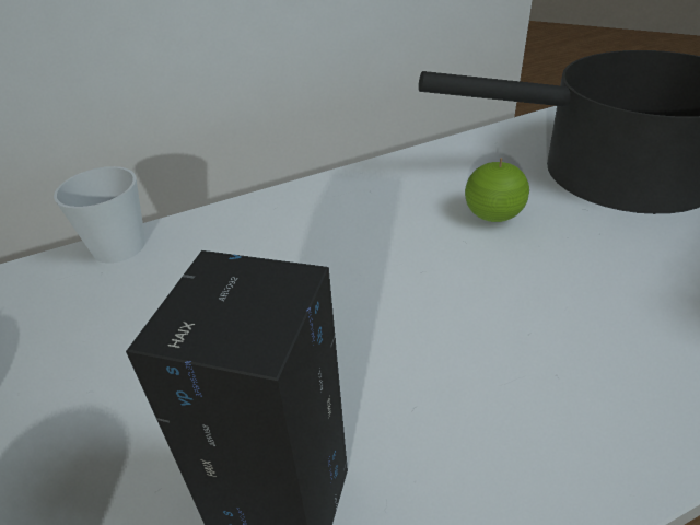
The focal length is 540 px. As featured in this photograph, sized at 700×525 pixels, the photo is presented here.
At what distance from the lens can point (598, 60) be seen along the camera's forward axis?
69.7cm

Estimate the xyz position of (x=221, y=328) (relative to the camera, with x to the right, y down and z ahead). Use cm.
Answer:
(-5.7, 3.0, 23.9)

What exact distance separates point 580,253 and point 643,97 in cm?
29.5

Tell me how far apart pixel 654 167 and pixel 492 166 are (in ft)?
0.544

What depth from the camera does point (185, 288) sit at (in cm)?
26.2

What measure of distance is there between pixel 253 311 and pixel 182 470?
113mm

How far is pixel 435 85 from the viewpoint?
0.596 meters

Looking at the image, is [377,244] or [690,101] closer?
[377,244]

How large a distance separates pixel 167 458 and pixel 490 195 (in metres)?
0.402

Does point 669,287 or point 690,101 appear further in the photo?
point 690,101

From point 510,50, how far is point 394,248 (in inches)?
22.67

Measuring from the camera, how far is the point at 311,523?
11.88 inches

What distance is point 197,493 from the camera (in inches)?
12.06

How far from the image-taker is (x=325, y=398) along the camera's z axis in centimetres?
29.8

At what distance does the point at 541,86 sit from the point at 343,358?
1.246 feet

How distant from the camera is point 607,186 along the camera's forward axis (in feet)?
2.029

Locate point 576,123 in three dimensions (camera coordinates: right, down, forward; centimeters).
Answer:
(25.2, -15.5, 61.5)

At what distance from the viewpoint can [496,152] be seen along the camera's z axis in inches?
29.40

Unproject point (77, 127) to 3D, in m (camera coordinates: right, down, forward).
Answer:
(-0.372, -0.184, 0.723)

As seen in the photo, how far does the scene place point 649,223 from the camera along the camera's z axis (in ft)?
1.985
